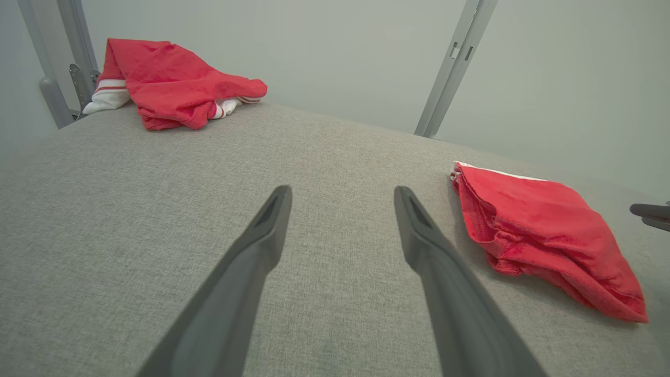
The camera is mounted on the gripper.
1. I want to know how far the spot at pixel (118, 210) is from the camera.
20.5 centimetres
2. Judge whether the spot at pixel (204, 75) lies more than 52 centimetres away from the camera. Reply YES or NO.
NO
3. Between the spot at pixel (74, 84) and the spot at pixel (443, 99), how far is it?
109.0 centimetres
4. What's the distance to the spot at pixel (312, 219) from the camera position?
23.1 centimetres
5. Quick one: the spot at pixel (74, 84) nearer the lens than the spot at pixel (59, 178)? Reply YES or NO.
NO
